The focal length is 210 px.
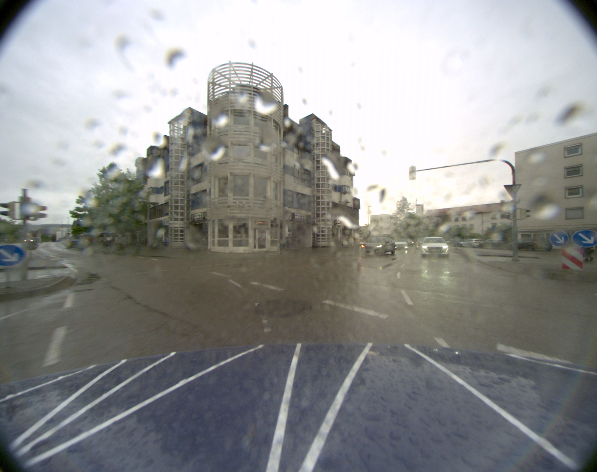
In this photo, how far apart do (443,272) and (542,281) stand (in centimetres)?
269

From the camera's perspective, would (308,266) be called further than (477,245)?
No

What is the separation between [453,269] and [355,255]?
7.48 m

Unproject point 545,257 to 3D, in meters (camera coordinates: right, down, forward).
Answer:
(15.76, 1.23, 13.43)

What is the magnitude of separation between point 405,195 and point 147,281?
273ft

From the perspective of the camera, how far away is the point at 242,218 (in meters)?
19.5

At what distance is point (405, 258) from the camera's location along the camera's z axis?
1391 centimetres

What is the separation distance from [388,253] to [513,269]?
8732mm

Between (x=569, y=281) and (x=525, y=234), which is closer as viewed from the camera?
(x=569, y=281)

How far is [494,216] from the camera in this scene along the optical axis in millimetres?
59807

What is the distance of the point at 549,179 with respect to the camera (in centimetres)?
2909

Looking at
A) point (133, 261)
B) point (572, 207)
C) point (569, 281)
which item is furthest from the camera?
point (572, 207)

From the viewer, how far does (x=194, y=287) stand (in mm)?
6956

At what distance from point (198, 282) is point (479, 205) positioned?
8186cm

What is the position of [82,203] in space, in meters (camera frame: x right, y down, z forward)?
(-32.95, -5.25, 31.82)

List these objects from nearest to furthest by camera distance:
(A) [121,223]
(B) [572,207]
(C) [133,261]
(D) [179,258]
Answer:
(C) [133,261]
(D) [179,258]
(A) [121,223]
(B) [572,207]

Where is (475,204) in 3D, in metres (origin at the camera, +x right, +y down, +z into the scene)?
(55.15, -10.59, 65.71)

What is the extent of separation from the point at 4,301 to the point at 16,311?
1.06 m

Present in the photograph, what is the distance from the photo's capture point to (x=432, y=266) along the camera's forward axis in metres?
10.4

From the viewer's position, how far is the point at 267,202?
66.9ft

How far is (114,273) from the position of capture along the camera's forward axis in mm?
9889

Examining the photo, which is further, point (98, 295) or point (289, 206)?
point (289, 206)

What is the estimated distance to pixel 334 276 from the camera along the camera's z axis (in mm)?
8244
